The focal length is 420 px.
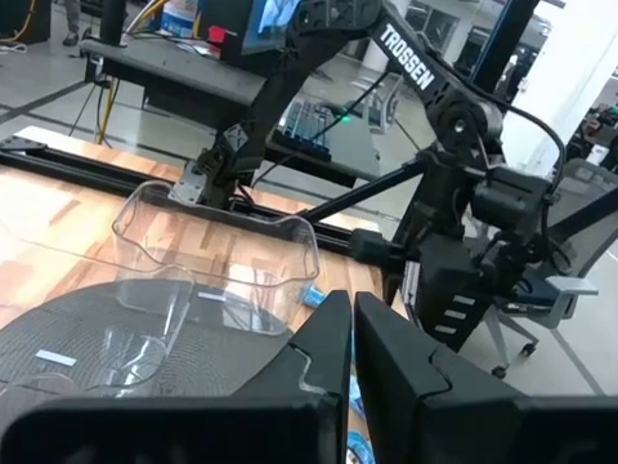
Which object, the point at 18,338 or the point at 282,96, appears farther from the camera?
the point at 282,96

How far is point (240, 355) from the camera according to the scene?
0.539 m

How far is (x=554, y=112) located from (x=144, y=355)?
3784mm

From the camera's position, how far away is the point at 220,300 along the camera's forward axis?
0.599 metres

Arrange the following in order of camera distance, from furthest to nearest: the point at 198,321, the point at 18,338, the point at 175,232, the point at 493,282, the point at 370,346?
the point at 493,282
the point at 175,232
the point at 198,321
the point at 18,338
the point at 370,346

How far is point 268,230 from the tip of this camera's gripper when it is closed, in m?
0.620

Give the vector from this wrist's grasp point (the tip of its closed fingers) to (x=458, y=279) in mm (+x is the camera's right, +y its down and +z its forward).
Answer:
(164, 35, 374)

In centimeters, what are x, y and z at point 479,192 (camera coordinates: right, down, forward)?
(19.5, -4.5, 47.3)

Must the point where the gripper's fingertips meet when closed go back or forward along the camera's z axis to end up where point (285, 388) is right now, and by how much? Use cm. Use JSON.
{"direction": "back", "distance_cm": 5.0}

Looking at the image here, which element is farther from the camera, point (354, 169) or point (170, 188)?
point (354, 169)

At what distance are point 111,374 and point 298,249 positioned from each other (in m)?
0.363

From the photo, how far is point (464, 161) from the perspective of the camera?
18.93 inches

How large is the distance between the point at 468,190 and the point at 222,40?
39.24 inches

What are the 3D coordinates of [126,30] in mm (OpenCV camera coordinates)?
(-456, -504, 1046)

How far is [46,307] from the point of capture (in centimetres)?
48.6

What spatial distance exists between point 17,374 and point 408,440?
464 mm

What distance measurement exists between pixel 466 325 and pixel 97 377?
0.709m

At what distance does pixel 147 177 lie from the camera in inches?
30.56

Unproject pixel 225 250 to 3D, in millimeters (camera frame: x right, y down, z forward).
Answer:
(-138, 31, 695)

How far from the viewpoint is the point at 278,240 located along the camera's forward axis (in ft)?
2.381

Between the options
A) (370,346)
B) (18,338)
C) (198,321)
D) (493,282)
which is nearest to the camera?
(370,346)

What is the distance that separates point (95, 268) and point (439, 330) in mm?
670

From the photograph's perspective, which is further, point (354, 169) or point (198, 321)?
point (354, 169)

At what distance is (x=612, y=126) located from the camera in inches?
146.82

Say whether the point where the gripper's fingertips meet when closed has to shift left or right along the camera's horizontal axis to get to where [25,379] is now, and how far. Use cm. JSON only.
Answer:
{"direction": "left", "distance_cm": 28.5}

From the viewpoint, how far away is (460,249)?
51.3 centimetres

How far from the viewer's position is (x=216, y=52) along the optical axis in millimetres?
1236
